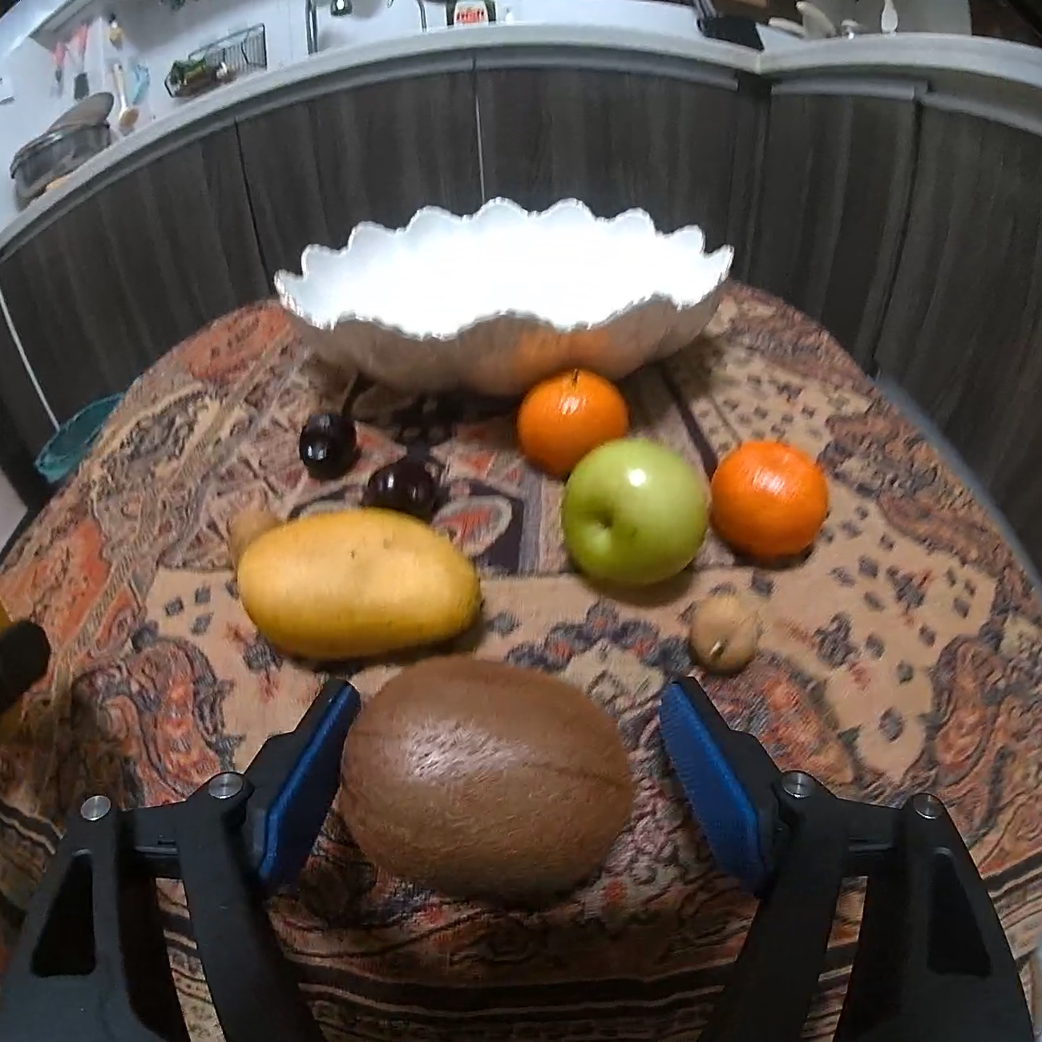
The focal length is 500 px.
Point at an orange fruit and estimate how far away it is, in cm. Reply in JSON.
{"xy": [575, 410], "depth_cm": 18.8}
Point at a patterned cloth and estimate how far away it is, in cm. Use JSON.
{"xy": [905, 667], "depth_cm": 12.9}
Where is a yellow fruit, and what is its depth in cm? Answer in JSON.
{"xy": [349, 583], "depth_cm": 13.3}
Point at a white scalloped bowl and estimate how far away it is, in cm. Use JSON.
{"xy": [500, 298], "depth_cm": 33.7}
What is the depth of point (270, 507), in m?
0.200
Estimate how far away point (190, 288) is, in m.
0.705
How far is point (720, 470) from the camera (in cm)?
16.7
